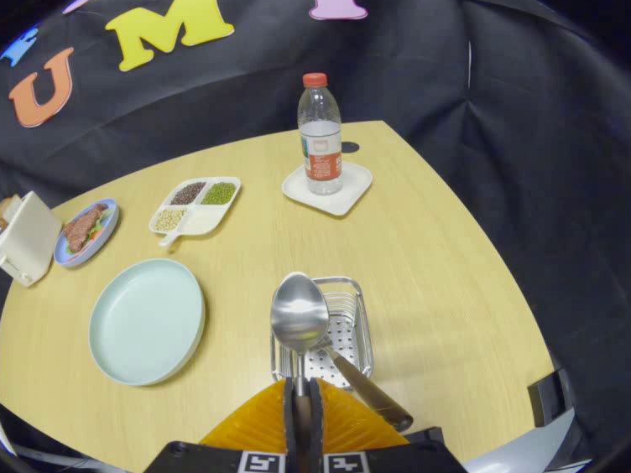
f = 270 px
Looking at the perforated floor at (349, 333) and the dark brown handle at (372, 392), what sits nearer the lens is the dark brown handle.
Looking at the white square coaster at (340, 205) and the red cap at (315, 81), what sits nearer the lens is the red cap.
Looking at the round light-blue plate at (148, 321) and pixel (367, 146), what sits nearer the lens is the round light-blue plate at (148, 321).
